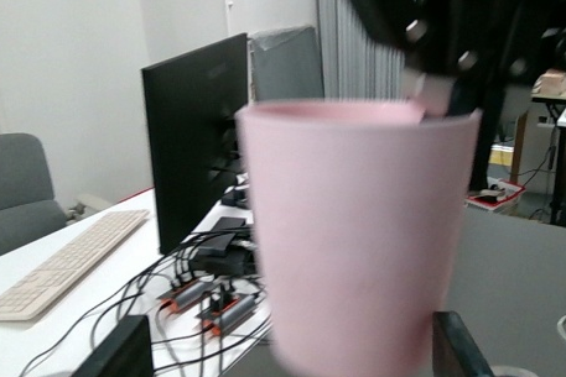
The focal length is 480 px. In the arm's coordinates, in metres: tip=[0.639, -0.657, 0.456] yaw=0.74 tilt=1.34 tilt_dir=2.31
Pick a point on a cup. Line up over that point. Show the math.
Cup: pixel (351, 231)
Where the gripper would land: (293, 343)
Offset right in the image ≈ 0.019 m
Offset up in the image ≈ -0.018 m, ignoring height (the point only appears above the landing spot because of the viewpoint)
Image right, in the arm's axes = (cos(yaw), sin(yaw)) = (cos(0.74), sin(0.74)) = (0.738, 0.674)
Image up, in the arm's axes = (-sin(yaw), cos(yaw)) = (-0.674, 0.738)
Move = offset right × image right + offset up × image up = 0.019 × (0.738, 0.674) + (-0.018) × (-0.674, 0.738) = (0.026, 0.000) m
Target = tip + move = (0.639, -0.657) + (0.026, 0.000) = (0.665, -0.657) m
Length of the move = √(0.026² + 0.000²) = 0.026 m
Lined up before the move (within 0.02 m)? 0.026 ≥ 0.02, so no
